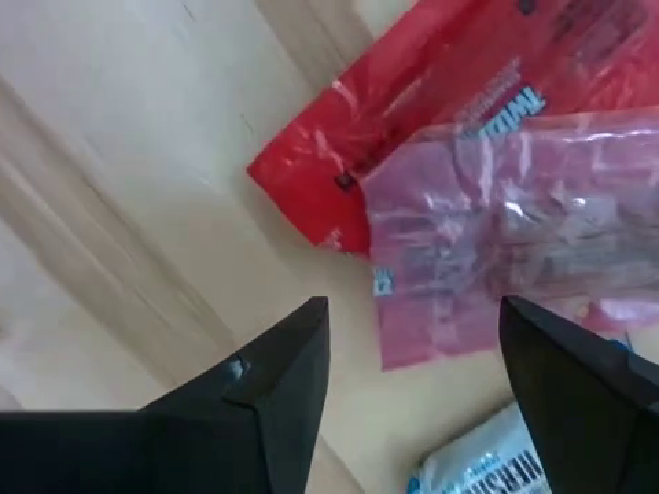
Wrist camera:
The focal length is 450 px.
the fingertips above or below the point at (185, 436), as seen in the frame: above
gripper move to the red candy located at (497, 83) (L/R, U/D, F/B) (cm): 2 right, 5 up, 2 forward
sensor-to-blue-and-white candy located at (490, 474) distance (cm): 13
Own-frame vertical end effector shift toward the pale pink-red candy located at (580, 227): up
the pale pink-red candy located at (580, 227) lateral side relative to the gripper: right
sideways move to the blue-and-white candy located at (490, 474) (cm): 2 right
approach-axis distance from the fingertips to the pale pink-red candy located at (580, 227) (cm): 1
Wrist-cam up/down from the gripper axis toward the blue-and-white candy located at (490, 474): down
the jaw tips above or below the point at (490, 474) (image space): above
